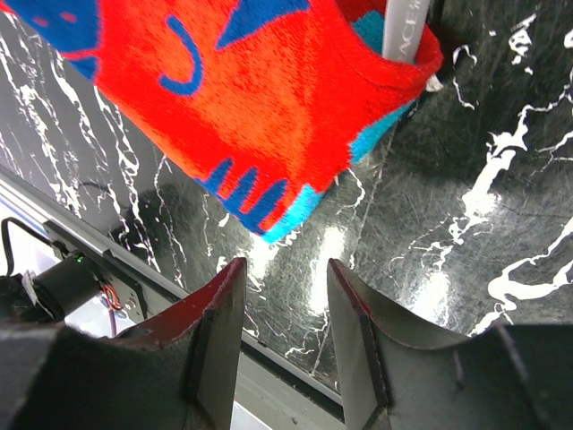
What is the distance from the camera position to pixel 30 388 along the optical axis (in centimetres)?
3.1

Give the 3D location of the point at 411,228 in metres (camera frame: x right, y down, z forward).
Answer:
(0.061, 0.005, 0.175)

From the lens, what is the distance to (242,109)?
177mm

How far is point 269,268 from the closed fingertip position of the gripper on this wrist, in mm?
113

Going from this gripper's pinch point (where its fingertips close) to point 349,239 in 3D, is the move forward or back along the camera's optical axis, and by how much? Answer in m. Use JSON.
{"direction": "forward", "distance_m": 0.052}

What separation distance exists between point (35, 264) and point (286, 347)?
587 mm

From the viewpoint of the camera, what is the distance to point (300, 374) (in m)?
0.324

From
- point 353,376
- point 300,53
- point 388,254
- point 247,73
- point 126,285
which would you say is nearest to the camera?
point 353,376

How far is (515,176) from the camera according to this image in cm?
13.7

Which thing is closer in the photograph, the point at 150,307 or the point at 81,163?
the point at 81,163

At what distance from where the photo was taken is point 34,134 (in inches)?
14.74

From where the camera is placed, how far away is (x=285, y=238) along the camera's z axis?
0.762 ft

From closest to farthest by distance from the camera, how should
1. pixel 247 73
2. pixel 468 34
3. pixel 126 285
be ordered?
pixel 468 34 → pixel 247 73 → pixel 126 285

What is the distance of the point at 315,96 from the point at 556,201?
0.103 m

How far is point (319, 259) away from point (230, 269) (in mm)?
105

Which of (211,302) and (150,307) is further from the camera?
(150,307)

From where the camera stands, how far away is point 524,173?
134 millimetres

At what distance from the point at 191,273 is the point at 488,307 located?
25.3 cm

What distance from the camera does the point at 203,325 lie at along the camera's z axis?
7.9cm

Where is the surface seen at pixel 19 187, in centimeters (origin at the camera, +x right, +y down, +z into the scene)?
(-38.9, -4.5, 49.7)

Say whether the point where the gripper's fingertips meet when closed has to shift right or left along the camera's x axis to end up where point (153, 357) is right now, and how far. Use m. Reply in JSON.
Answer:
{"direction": "left", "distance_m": 0.017}

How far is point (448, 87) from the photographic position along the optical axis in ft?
0.439

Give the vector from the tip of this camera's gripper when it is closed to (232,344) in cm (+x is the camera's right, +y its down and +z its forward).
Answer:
(-1.6, 2.0, -3.9)

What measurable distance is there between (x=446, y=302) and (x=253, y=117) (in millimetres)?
140

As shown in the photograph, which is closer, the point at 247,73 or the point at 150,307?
the point at 247,73

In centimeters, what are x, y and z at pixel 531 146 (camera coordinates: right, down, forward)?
(8.9, -2.7, 12.8)

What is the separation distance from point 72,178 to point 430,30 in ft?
1.260
